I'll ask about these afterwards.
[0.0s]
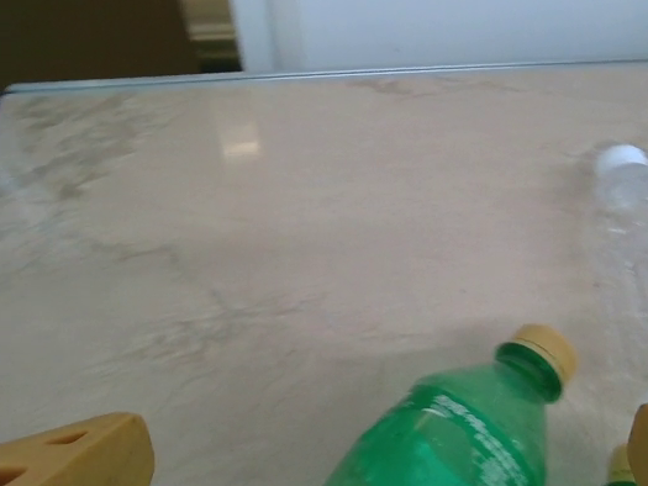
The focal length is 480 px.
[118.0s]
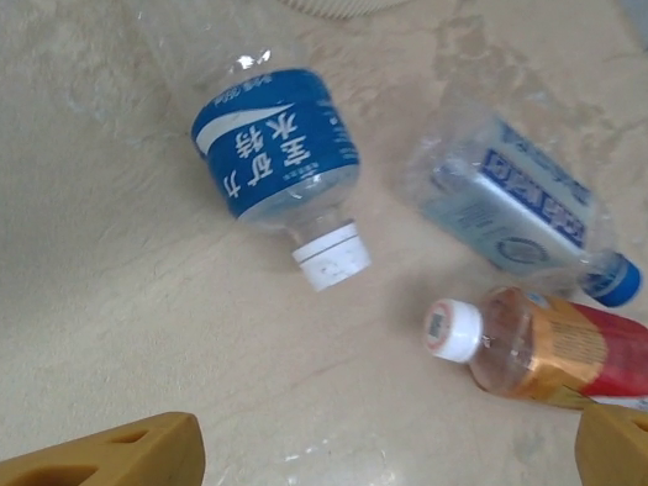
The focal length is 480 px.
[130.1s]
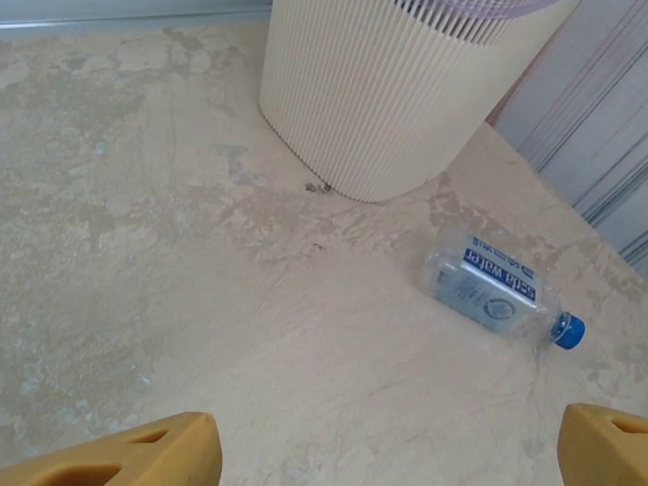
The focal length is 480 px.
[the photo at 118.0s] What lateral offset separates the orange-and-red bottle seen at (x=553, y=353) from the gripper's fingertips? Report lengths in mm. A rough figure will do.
right by 83 millimetres
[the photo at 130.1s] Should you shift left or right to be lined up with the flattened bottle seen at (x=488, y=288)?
right
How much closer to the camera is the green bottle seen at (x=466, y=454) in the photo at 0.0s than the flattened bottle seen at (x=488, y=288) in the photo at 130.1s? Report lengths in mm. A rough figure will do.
270 millimetres
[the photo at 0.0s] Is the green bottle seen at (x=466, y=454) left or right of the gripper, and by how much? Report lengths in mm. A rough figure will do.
right by 26 millimetres
